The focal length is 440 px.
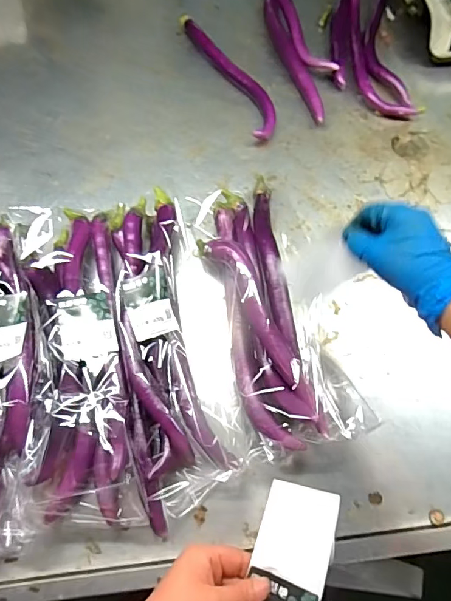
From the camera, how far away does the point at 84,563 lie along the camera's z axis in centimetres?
46.6

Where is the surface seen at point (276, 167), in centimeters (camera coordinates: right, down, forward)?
(8.0, -20.8, 68.0)

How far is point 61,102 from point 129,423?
56.5cm

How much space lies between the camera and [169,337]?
536 millimetres

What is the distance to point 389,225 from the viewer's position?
0.37 m

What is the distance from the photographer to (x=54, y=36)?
3.177ft

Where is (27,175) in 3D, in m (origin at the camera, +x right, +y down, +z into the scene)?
(-0.306, -0.194, 0.674)

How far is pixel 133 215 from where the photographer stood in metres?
0.58

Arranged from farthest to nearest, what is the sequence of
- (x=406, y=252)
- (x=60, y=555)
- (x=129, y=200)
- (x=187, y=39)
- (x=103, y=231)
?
(x=187, y=39) → (x=129, y=200) → (x=103, y=231) → (x=60, y=555) → (x=406, y=252)

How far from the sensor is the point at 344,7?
0.79m

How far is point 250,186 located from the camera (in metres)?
0.67

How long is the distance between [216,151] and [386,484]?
531mm

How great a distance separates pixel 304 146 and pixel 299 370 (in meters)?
0.39

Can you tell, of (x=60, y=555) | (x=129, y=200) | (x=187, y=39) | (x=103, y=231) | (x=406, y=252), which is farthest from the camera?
(x=187, y=39)

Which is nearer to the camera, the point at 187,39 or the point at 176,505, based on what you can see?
the point at 176,505

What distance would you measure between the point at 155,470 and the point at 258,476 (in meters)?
0.12

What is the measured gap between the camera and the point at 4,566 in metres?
0.46

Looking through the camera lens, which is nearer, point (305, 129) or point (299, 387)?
point (299, 387)

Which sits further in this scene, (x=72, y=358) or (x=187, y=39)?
(x=187, y=39)

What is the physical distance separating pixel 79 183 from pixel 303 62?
0.43 meters

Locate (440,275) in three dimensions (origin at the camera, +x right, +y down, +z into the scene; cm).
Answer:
(16.6, -1.9, 33.7)

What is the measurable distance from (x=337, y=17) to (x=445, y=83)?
0.749 ft

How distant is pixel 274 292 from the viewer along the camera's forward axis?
0.55 meters
